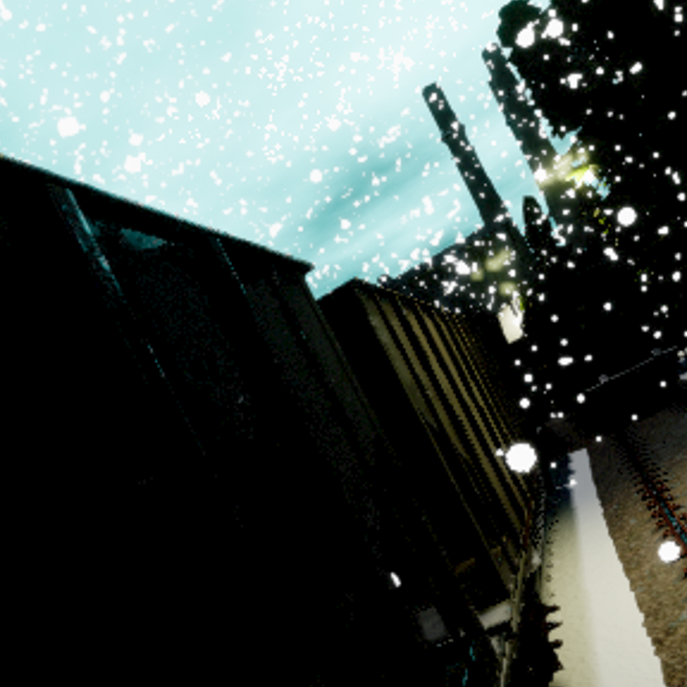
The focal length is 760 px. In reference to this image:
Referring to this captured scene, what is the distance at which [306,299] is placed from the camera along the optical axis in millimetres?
4928

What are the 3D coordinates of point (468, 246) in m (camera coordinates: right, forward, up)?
(11.66, 71.81, 8.38)

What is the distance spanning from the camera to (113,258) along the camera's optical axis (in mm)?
2805

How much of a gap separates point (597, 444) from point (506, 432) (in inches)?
468

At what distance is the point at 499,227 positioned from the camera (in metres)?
70.6

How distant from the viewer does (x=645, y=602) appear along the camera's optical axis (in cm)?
864

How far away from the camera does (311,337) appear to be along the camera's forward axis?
4588mm

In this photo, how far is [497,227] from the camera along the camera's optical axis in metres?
70.2

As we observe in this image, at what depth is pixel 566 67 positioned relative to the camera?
3212 cm

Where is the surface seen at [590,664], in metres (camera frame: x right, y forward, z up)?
(2.57, 7.47, -3.33)

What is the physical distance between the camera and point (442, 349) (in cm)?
960

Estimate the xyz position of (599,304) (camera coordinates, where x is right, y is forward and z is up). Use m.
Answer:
(8.06, 24.12, 1.09)

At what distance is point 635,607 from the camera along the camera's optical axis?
868cm
